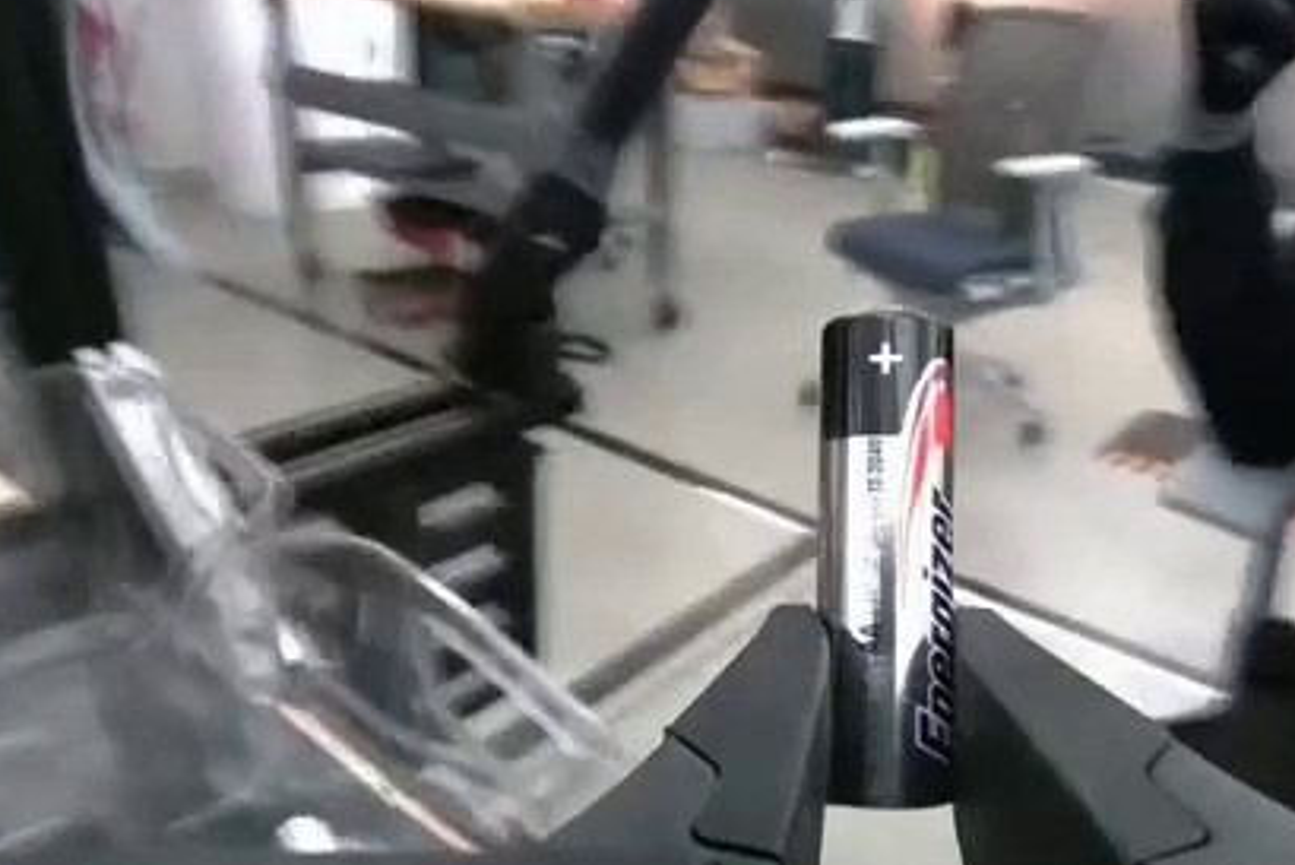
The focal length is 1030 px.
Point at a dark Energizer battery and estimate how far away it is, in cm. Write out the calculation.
Location: (894, 578)
Edges: (884, 312), (884, 806)
Apparent size = 806 - 312 = 494 px
Physical size ~ 4.9 cm
Distance from the camera = focal length * physical size / apparent size = 1030 * 4.9 / 494 = 10.2 cm
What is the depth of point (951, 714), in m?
0.094
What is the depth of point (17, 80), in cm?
36.8
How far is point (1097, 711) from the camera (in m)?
0.079
